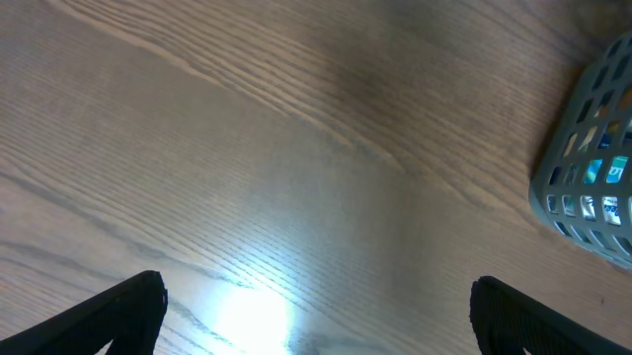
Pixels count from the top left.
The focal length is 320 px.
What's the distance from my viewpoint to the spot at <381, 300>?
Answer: approximately 34.6 centimetres
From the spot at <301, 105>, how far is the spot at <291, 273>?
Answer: approximately 18.4 centimetres
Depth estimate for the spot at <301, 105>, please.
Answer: approximately 35.2 centimetres
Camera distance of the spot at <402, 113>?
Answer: approximately 35.3 centimetres
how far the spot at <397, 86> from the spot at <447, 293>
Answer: approximately 23.3 centimetres
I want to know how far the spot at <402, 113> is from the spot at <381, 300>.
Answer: approximately 20.5 centimetres
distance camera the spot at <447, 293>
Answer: approximately 34.7 centimetres
